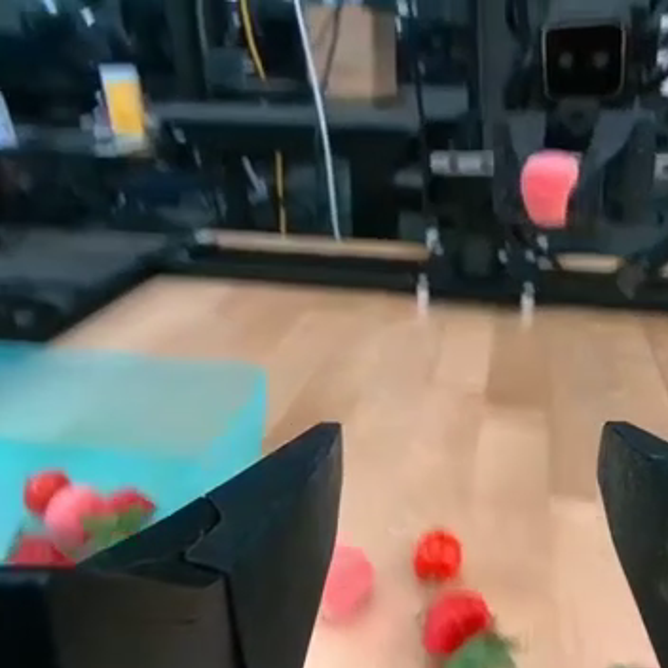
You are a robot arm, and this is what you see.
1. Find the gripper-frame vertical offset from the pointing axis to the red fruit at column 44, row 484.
13.0 cm down
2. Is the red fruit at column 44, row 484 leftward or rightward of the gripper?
left
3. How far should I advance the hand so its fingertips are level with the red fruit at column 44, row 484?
19.2 cm
